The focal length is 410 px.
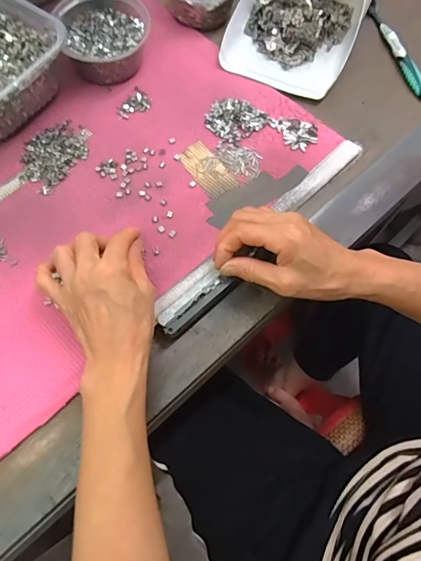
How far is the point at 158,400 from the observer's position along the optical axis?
1.235 ft

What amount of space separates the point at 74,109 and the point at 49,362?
11.72 inches

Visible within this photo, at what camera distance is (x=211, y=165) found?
17.53 inches

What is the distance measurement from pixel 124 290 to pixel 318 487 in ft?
1.14

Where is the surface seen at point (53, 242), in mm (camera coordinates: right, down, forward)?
(-164, -41, 412)

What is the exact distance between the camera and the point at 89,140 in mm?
452

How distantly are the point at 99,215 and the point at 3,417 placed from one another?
21.0 cm

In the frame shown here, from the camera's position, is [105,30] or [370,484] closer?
[370,484]

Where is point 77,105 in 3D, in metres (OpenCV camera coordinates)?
(-0.163, -0.214, 0.470)

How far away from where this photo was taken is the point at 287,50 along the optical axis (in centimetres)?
49.6

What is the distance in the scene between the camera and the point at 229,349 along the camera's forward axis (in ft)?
1.28

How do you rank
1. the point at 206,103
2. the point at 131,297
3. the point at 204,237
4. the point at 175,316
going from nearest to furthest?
the point at 131,297 → the point at 175,316 → the point at 204,237 → the point at 206,103

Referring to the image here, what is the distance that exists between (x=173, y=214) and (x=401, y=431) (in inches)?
17.34

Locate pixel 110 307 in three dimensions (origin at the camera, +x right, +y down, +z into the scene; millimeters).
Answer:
(-81, 20, 323)

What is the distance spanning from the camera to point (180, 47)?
0.50 m

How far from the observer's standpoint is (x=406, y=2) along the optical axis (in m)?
0.55

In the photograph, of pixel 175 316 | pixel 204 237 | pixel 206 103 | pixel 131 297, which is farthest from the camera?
pixel 206 103

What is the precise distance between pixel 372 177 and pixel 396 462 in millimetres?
292

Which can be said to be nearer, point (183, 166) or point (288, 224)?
point (288, 224)

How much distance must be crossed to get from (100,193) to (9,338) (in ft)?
0.57

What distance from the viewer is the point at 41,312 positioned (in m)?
0.39

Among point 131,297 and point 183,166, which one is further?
point 183,166

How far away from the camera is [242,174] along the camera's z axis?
442mm
